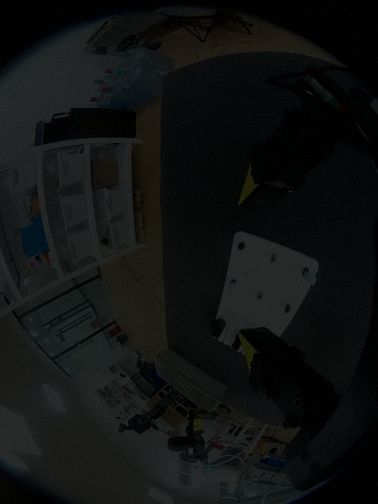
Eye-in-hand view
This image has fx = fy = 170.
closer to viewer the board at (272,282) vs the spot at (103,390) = board at (272,282)
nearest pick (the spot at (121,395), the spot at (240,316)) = spot at (240,316)
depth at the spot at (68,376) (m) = 3.010
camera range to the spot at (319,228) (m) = 0.182
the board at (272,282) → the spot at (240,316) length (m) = 0.115
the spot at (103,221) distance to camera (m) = 1.458
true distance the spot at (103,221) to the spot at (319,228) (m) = 1.643
